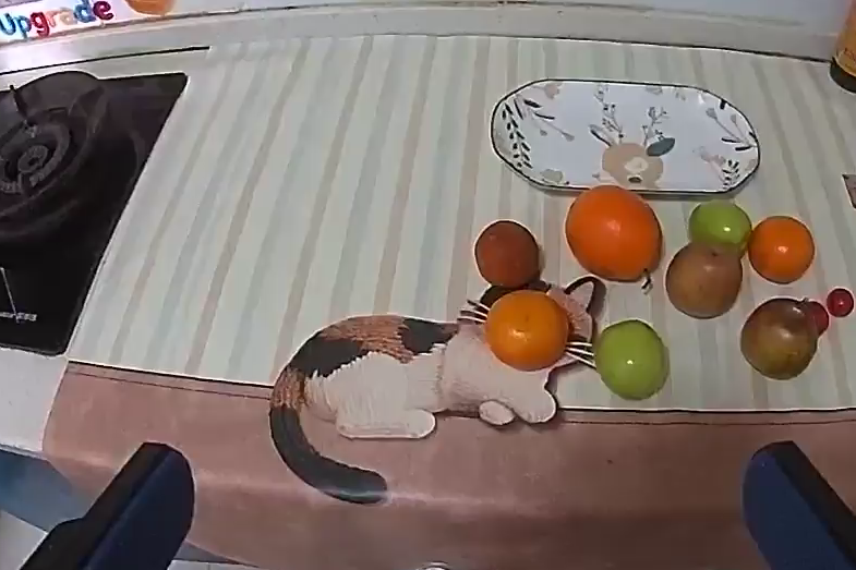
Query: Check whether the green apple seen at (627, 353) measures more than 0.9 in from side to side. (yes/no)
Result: Yes.
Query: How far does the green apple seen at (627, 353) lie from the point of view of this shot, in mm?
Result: Around 488 mm.
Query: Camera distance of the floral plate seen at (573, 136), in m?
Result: Around 0.674 m.
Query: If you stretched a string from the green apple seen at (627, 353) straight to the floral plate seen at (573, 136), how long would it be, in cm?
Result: Around 26.8 cm.
